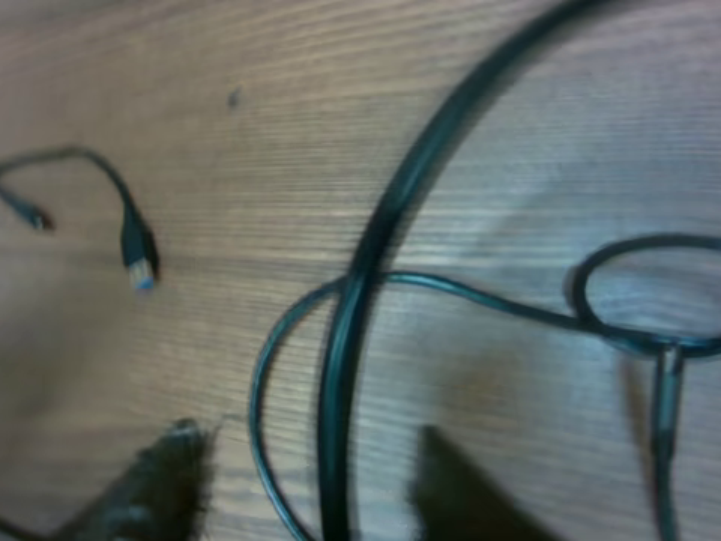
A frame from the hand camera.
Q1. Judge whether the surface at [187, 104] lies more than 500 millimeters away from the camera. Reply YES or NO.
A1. NO.

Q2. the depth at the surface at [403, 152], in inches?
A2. 9.1 inches.

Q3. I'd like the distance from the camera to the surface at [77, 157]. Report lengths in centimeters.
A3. 29.1 centimeters.

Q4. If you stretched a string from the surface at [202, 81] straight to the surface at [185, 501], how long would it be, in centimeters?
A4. 25.2 centimeters.

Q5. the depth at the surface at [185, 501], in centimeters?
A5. 7.4 centimeters.

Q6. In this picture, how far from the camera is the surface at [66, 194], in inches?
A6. 11.4 inches.

